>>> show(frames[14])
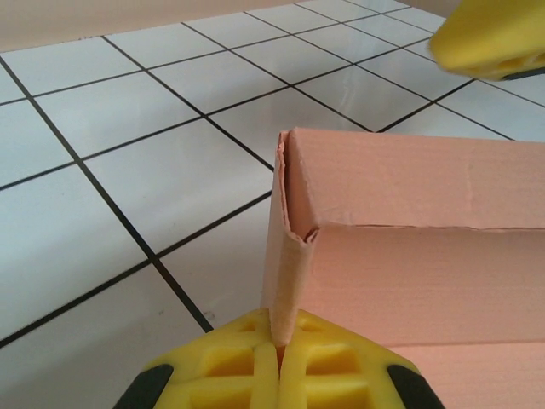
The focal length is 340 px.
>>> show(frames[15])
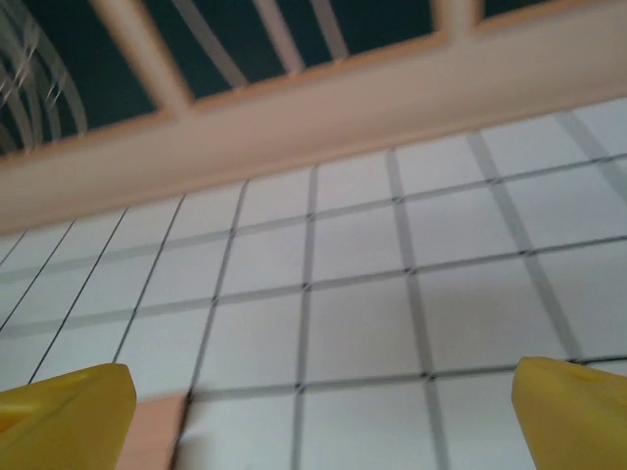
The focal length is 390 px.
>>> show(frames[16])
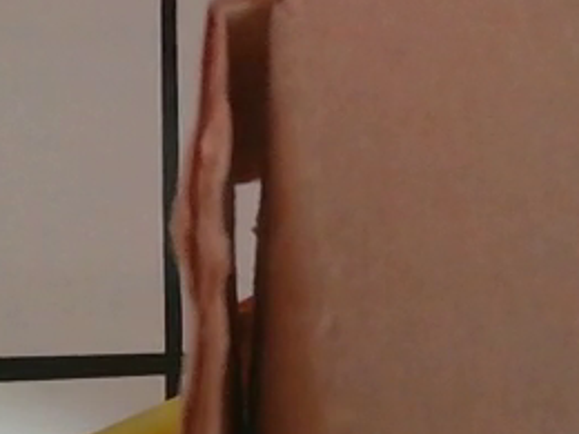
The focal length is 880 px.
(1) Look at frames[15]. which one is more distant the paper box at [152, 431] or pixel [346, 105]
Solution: I'd go with pixel [346, 105].
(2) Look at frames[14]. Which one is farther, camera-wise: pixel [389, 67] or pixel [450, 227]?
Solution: Pixel [389, 67] sits farther back.
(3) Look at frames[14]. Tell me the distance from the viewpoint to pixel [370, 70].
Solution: About 370mm from the camera.
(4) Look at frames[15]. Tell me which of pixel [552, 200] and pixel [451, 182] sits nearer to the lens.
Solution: Pixel [552, 200] sits closer.
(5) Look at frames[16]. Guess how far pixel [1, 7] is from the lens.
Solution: Approximately 154mm.
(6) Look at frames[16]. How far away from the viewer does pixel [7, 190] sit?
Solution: Roughly 151mm.
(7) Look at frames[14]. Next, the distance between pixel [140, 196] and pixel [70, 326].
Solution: That's roughly 84mm.
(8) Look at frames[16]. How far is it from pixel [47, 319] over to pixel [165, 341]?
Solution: My estimate is 24mm.
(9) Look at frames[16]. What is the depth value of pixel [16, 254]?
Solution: It's about 151mm away.
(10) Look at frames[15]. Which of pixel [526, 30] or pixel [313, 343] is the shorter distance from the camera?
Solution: That's pixel [313, 343].
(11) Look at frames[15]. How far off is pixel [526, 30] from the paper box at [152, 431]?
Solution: Looks like 538mm.
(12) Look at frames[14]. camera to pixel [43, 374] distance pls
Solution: Roughly 133mm.
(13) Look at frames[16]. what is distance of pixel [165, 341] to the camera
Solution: Close to 168mm.
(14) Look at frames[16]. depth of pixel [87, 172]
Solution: Somewhere near 162mm.
